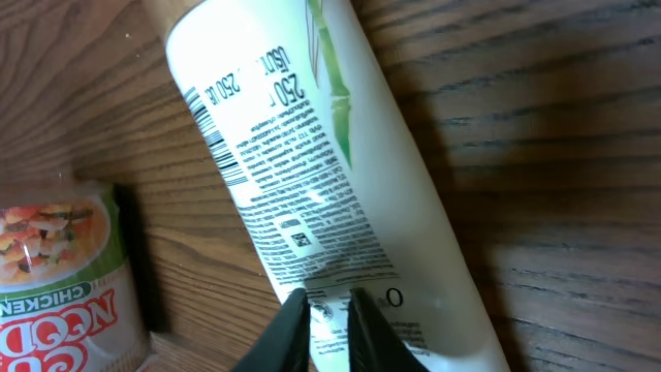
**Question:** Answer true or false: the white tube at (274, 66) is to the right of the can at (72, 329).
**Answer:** True.

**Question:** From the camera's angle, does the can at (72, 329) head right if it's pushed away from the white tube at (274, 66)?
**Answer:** No.

